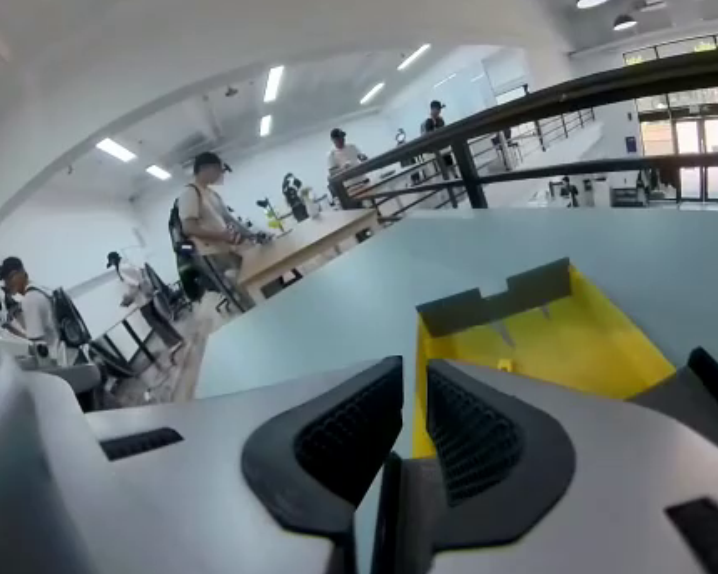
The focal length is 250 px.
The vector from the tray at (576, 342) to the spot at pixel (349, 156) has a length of 11.2ft.
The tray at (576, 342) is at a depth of 0.7ft.
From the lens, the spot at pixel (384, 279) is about 1.8ft away.
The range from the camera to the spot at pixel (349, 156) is 10.1ft.
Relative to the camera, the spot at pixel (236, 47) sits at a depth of 4.5ft.
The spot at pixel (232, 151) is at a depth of 15.9ft.
